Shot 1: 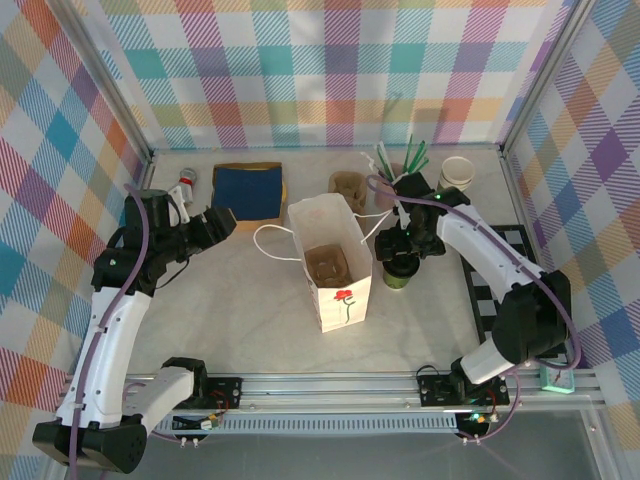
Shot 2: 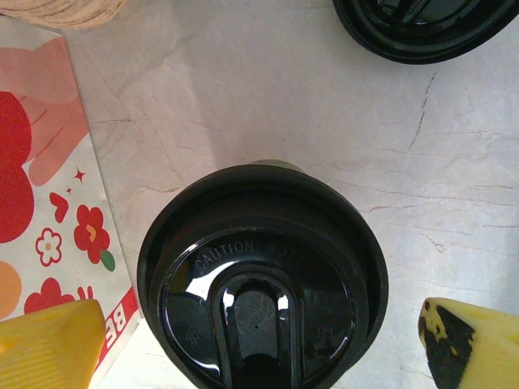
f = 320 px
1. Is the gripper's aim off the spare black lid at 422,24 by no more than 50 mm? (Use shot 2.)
Nope
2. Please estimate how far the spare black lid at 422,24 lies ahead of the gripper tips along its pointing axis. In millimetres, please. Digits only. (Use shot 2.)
114
